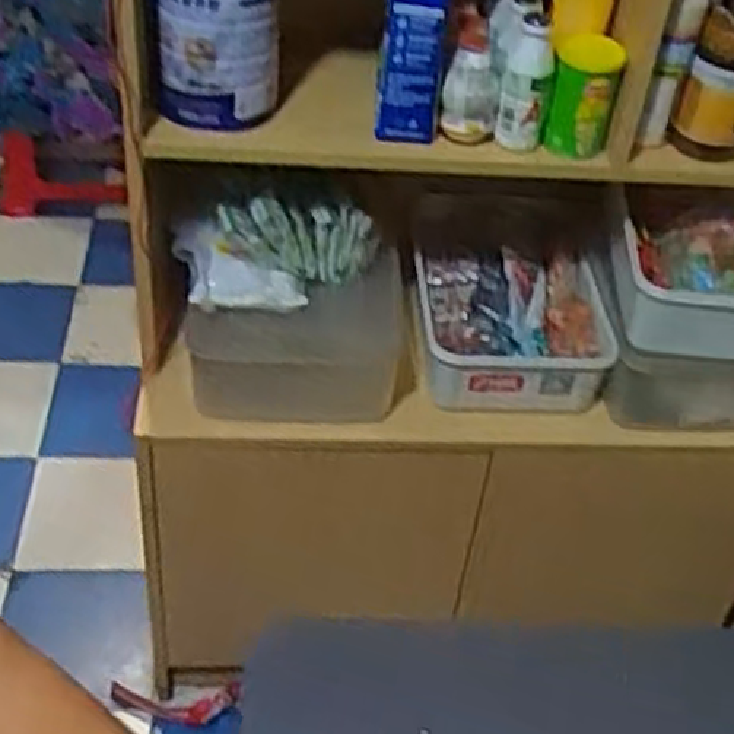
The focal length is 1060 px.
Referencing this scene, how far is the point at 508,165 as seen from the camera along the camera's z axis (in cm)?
109.8

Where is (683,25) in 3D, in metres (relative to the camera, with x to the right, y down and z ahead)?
(0.322, -0.348, 1.055)

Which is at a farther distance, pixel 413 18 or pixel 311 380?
pixel 311 380

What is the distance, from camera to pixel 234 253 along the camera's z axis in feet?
3.923

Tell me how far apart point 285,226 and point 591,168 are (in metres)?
0.343

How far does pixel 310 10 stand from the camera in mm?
1223

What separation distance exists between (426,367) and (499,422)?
0.114 metres

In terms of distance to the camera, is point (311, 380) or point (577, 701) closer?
point (577, 701)

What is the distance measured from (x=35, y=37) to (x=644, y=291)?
4.997 feet

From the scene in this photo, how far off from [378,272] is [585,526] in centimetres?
42.6

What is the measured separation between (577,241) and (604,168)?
0.821 feet

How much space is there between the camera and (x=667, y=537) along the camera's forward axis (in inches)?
53.52

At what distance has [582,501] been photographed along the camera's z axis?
1.331 m

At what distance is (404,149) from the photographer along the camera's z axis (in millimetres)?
1086

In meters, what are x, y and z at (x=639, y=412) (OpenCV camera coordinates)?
(0.324, 0.054, 1.245)

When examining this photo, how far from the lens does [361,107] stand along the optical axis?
1.124 meters

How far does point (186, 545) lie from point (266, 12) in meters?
0.612

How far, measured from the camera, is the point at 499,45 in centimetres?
107.3

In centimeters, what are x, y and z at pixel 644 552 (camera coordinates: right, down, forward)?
(36.1, 24.1, 137.2)

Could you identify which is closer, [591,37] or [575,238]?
[591,37]

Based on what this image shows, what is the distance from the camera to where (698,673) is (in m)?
0.776

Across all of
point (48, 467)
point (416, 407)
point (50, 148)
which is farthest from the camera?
point (50, 148)

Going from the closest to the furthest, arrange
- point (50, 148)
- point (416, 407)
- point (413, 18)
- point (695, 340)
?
point (413, 18) → point (695, 340) → point (416, 407) → point (50, 148)
